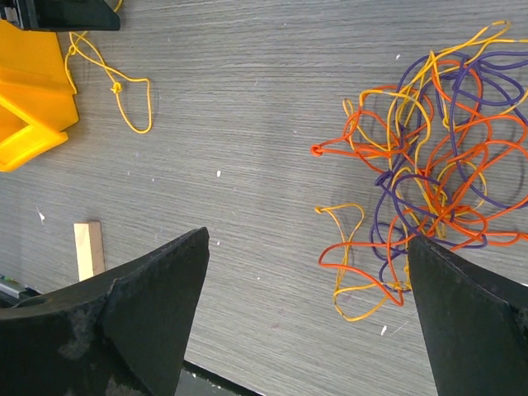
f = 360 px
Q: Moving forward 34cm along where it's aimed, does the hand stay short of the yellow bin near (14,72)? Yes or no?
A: No.
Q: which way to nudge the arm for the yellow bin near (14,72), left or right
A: left
